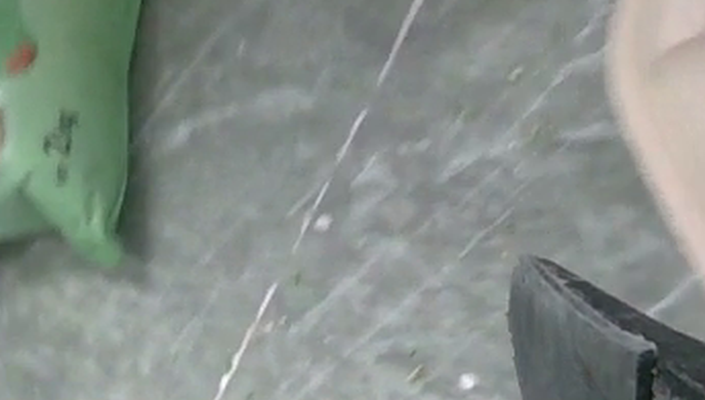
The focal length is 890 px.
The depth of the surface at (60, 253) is 55.5 centimeters.
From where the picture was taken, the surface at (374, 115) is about 46.4 centimeters away.
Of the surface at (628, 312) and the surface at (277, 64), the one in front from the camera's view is the surface at (628, 312).
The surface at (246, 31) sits 52.3 centimeters from the camera.
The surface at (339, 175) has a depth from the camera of 46.4 centimeters.
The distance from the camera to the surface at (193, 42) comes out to 54.4 centimeters.
